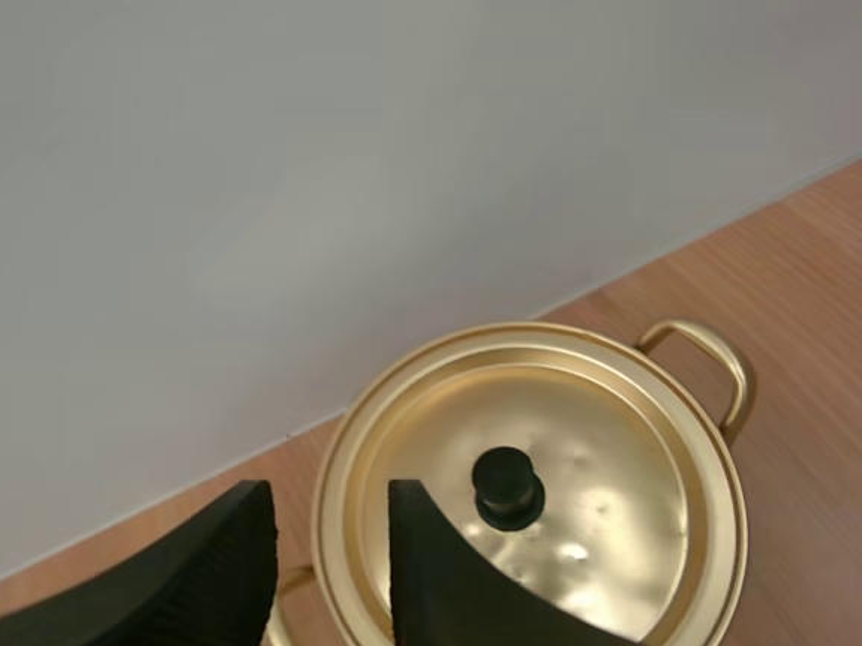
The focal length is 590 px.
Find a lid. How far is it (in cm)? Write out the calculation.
Pixel: (556, 445)
Opposite edges: (315, 500), (742, 507)
Span in the image = √((742 - 315)² + (507 - 500)²) = 427 px
True span ≈ 16.8 cm
Distance = focal length × true span / span in the image = 590 × 16.8 / 427 = 23.2 cm
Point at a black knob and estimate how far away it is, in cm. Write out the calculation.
Pixel: (510, 493)
Opposite edges: (478, 503), (534, 475)
Span in the image = √((534 - 478)² + (503 - 475)²) = 63 px
True span ≈ 2.3 cm
Distance = focal length × true span / span in the image = 590 × 2.3 / 63 = 21.5 cm
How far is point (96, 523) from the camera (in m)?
0.36
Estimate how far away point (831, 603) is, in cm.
24.8
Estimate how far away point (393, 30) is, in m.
0.20
